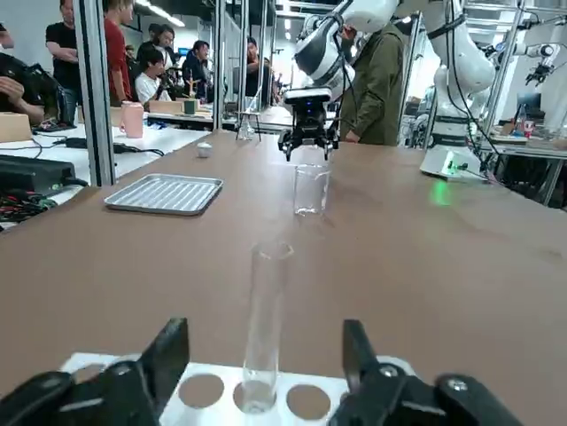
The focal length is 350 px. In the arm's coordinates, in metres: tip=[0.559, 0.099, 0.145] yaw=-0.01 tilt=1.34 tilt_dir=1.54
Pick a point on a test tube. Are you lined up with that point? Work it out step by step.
Test tube: pixel (272, 256)
Going straight down, the gripper lands at: (263, 407)
Gap right in the image ≈ 0.001 m
Gap up in the image ≈ 0.010 m
Image right, in the arm's axes = (cos(yaw), sin(yaw)) = (cos(-0.01), sin(-0.01)) = (1.000, -0.010)
Image up, in the arm's axes = (-sin(yaw), cos(yaw)) = (0.010, 1.000)
Move = gap right · image right + gap up · image up = 0.001 · (1.000, -0.010) + 0.010 · (0.010, 1.000) = (0.001, 0.010) m
New position = tip + move = (0.559, 0.099) + (0.001, 0.010) = (0.560, 0.109) m
Length of the move = √(0.001² + 0.010²) = 0.010 m
Lined up (within 0.02 m)? 0.010 < 0.02, so yes
